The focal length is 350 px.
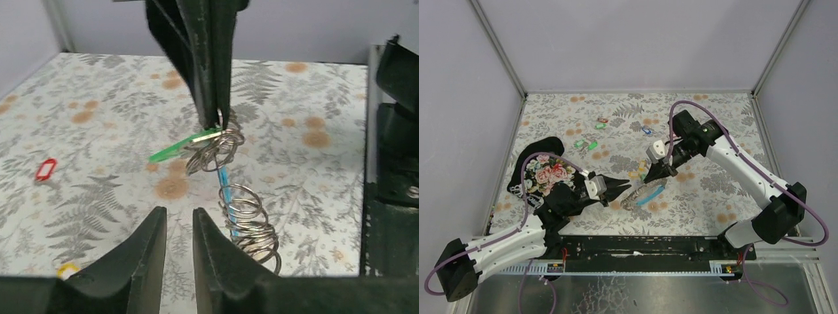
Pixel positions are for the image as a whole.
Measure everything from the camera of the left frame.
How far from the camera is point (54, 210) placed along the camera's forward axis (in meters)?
0.454

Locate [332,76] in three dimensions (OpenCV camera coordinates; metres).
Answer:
(0.218, -0.143, 0.636)

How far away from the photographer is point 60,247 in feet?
1.338

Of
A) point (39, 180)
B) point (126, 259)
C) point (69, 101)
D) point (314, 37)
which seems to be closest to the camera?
point (126, 259)

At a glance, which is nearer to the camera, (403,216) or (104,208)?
(403,216)

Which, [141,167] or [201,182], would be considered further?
[141,167]

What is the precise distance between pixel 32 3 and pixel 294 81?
63.6cm

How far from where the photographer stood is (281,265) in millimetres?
365

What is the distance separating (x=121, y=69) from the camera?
75.1 centimetres

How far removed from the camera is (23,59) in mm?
791

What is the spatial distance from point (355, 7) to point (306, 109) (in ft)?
0.838

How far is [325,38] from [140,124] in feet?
1.371

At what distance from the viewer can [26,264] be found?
1.285 feet

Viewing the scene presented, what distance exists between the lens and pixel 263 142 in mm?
520

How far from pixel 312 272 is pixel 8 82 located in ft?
2.448

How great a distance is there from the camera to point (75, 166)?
0.521 metres

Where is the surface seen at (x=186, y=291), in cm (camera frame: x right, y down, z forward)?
(-2.4, 13.9, 35.2)
